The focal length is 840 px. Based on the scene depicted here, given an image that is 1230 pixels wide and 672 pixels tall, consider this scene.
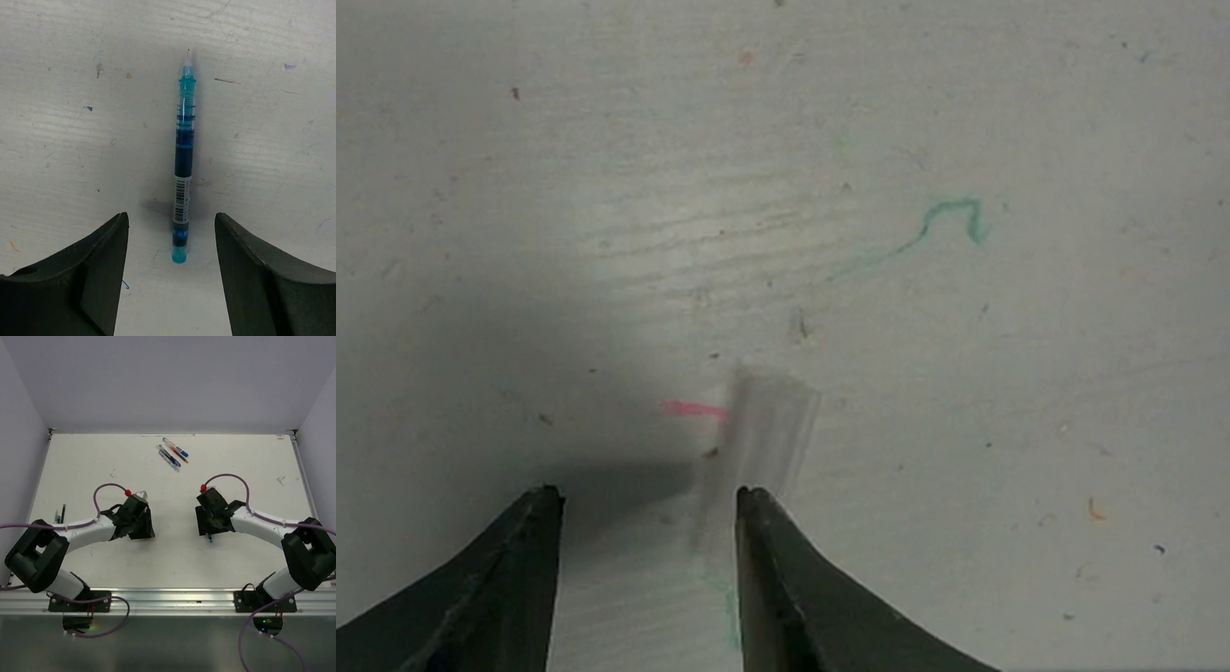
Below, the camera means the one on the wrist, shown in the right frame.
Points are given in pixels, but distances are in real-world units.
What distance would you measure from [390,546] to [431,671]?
2.93 inches

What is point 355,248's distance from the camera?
11.9 centimetres

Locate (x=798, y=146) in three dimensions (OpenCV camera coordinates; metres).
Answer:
(0.002, -0.032, 0.145)

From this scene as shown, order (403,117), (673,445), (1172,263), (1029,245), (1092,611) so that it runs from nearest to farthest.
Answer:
(403,117), (673,445), (1029,245), (1172,263), (1092,611)

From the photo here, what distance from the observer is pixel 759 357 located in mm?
156

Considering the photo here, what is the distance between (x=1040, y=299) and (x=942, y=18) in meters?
0.063

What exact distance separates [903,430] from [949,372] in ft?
0.051

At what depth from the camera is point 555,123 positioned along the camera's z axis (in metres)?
0.126

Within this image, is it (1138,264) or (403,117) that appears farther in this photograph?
(1138,264)

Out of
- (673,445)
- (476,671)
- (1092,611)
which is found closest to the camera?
(476,671)

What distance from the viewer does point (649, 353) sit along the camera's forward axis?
14.6 centimetres

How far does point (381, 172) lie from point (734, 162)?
5.5cm

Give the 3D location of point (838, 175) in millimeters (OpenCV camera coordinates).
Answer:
(10, -28, 150)

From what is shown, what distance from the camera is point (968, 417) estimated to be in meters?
0.184

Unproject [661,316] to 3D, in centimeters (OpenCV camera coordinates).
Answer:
(-2.1, -0.3, 14.4)

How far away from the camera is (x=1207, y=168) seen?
0.190 meters

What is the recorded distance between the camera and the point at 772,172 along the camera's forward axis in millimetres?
145

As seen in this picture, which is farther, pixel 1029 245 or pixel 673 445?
pixel 1029 245

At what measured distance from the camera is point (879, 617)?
3.59 inches

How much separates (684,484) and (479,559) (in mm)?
58

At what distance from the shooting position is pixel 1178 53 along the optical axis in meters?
0.175

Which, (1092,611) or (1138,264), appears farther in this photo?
(1092,611)

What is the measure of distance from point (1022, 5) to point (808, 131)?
0.154 ft
